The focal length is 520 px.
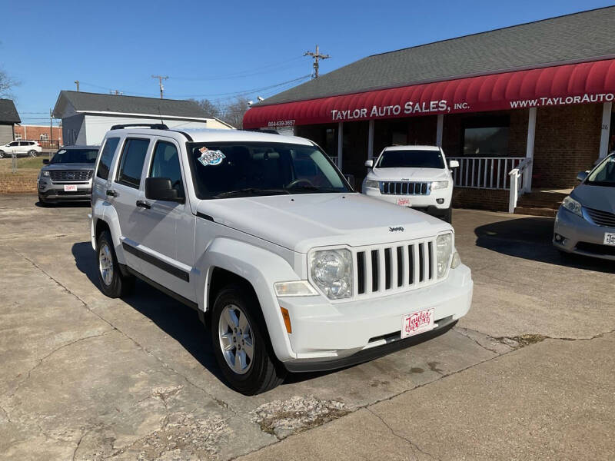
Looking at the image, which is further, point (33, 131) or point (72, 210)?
point (33, 131)

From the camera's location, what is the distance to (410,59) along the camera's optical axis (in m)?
20.9

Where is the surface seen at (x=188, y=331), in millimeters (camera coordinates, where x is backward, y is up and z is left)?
(-4875, -951, 1117)

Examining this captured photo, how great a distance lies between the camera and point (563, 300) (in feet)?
19.5

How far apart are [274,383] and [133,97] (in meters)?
42.9

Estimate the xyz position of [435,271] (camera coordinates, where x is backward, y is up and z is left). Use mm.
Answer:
(-3754, -298, -927)

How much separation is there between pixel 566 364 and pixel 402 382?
4.66 ft

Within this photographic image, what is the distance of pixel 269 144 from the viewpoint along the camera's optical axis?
479 centimetres

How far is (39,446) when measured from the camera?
2967 mm

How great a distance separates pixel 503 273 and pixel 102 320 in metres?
5.21

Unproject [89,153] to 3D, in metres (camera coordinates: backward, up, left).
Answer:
(-15.81, 2.36, 6.65)

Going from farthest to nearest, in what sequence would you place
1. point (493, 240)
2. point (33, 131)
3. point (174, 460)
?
point (33, 131), point (493, 240), point (174, 460)

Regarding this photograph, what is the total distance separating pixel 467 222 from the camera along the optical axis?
12289 millimetres

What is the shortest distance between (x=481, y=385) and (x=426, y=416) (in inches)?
26.6

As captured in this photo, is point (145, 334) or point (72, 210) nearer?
point (145, 334)

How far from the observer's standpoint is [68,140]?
138ft

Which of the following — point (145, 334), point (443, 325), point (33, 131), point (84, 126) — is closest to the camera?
point (443, 325)

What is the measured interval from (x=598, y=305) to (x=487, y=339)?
6.30 feet

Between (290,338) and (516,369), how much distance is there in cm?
201

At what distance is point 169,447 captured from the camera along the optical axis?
117 inches

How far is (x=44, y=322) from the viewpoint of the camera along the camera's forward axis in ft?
16.6

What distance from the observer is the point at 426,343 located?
4.57 meters

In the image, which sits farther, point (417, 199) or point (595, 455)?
point (417, 199)
